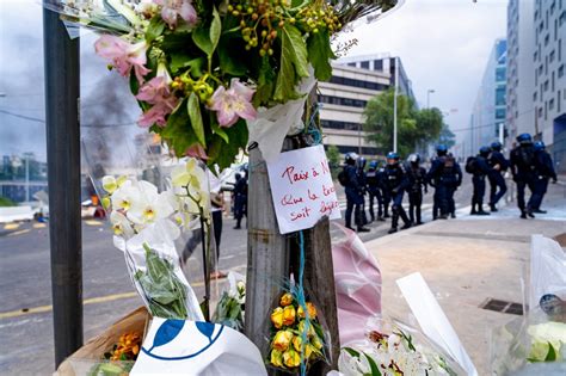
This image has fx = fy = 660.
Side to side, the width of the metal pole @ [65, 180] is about 0.2 feet.
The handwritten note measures 0.5 feet across.
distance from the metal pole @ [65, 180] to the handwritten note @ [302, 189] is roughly 1.7 feet
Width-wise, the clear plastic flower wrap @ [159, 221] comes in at 0.7 feet.
